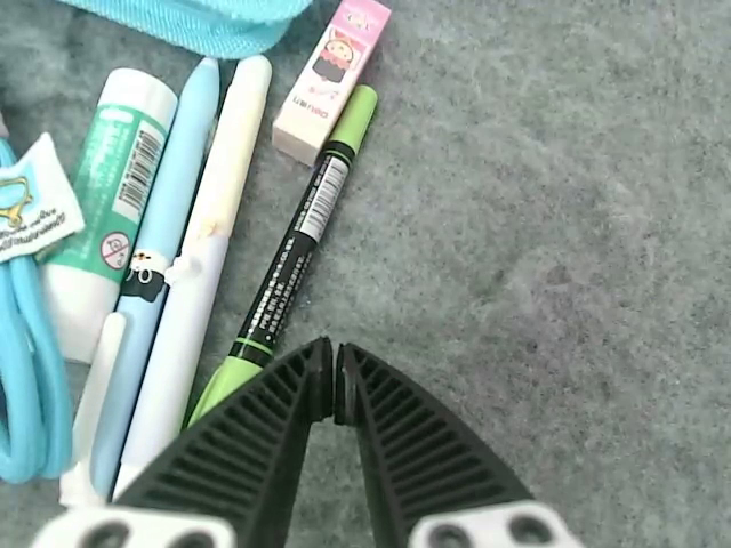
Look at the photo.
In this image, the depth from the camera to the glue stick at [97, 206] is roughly 13.5 cm.
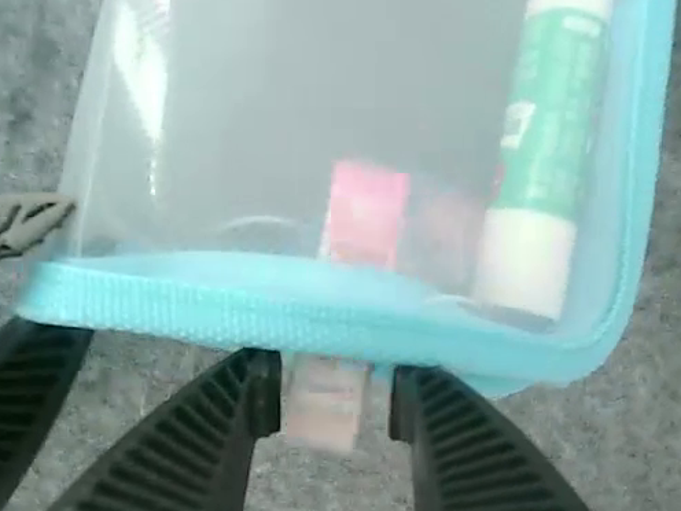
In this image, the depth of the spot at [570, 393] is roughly 22.9 cm.
